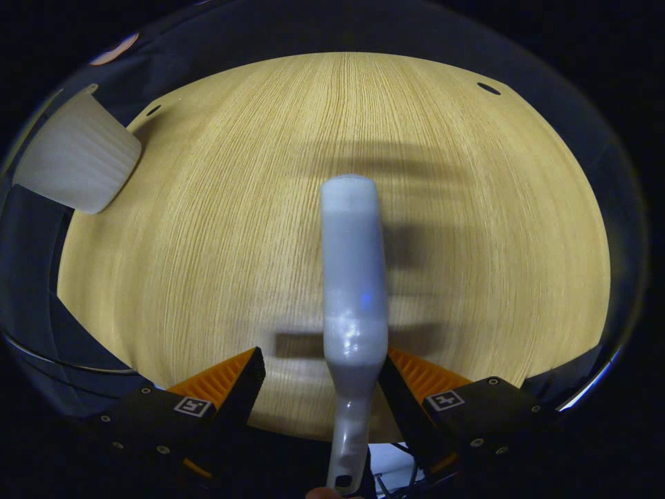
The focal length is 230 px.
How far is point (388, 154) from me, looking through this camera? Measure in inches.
The distance between the lens and point (388, 154) is 7.1 in.
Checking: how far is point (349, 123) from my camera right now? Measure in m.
Point (349, 123) lies at roughly 0.194 m from the camera.
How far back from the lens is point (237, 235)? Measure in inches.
From where the picture was taken, point (237, 235) is about 6.8 in away.
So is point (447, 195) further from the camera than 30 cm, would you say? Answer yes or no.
No
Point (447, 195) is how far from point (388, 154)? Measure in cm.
The distance separating point (388, 154) and point (447, 195) is roughly 6.7 cm.
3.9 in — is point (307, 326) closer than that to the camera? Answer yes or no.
No
